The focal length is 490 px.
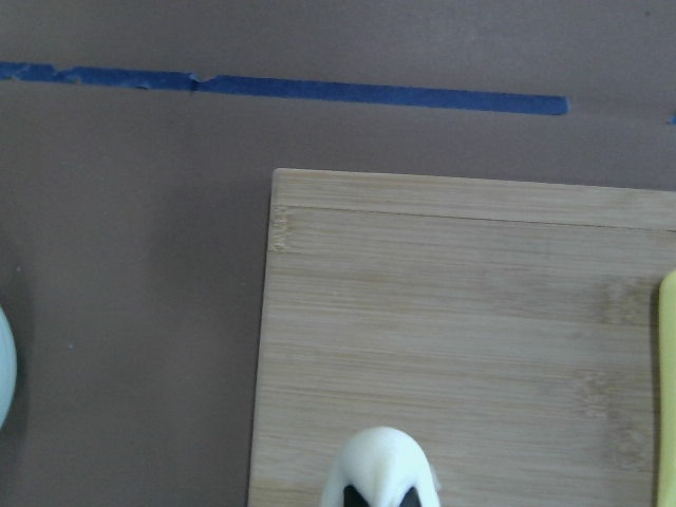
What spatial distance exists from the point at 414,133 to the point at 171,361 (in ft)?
0.58

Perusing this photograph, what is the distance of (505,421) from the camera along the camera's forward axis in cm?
23.2

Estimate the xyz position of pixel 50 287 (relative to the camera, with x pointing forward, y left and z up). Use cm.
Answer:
(26.4, 15.6, -1.9)

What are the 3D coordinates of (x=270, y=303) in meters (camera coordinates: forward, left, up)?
(0.240, 0.034, -0.025)

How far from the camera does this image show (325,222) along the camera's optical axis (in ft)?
0.79

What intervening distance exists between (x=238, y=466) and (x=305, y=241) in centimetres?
12.3

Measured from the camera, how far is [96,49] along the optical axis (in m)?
0.27

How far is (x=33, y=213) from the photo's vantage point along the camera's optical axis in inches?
10.47

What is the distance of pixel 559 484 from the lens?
22.9 centimetres

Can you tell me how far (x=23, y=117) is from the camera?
0.881 ft

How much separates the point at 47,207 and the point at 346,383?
0.19 m

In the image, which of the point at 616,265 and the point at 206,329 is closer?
the point at 616,265

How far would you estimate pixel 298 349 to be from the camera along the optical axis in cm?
23.8

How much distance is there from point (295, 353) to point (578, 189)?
159 mm

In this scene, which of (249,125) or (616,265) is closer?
(616,265)

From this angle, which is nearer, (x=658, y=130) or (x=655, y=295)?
(x=655, y=295)

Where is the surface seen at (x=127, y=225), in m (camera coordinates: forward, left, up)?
(0.263, 0.114, 0.014)

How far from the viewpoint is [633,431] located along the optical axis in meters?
0.23

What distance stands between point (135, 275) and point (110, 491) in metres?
0.12

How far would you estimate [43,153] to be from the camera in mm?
267

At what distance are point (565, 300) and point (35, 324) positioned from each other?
10.79 inches
